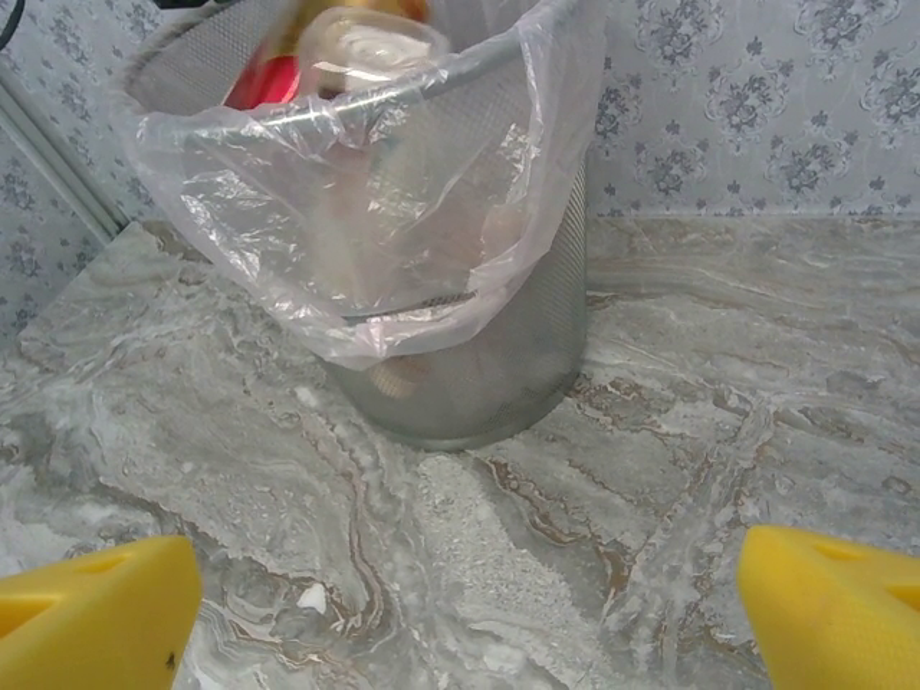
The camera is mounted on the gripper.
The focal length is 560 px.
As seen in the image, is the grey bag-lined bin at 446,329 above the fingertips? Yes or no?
Yes.
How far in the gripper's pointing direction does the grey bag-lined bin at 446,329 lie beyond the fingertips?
Roughly 0.19 m.
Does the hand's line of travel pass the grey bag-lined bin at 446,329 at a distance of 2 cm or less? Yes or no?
No.
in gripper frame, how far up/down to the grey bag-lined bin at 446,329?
Down 0.04 m.
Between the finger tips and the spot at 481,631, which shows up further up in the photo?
The finger tips.
